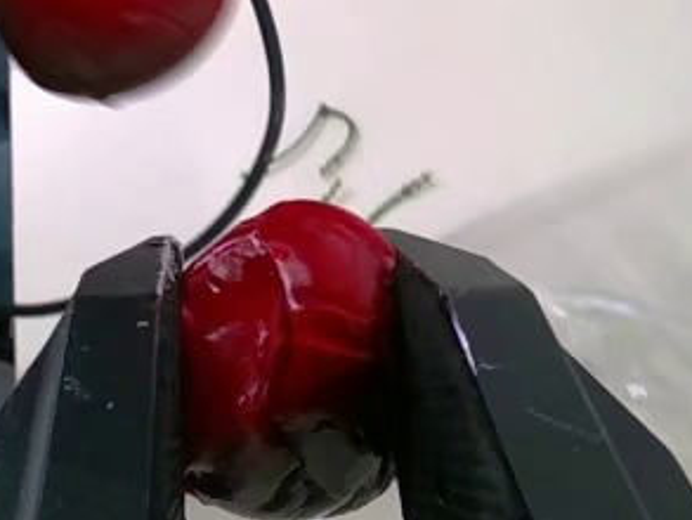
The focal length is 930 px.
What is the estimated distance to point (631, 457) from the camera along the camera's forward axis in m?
0.07

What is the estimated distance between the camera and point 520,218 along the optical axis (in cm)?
33.6

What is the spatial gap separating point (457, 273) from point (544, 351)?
0.01 meters

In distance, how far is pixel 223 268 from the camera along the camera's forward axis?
0.280 feet

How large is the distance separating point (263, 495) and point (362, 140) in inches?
12.43

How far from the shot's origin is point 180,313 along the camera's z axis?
3.23 inches

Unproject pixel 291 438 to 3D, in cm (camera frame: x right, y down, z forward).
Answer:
(-0.5, 1.6, 8.4)

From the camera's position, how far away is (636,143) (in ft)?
1.11

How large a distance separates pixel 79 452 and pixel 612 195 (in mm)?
288

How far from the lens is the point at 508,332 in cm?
7.4

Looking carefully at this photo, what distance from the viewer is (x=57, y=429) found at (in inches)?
2.46

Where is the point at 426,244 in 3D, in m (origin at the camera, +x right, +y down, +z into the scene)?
(0.007, -0.002, 0.091)

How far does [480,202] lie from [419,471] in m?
0.27

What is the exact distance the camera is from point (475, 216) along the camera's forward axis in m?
0.34

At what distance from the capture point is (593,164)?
1.111 ft

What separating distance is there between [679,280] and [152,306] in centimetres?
24.9

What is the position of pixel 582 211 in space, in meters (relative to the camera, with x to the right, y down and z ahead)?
(0.078, -0.017, 0.327)
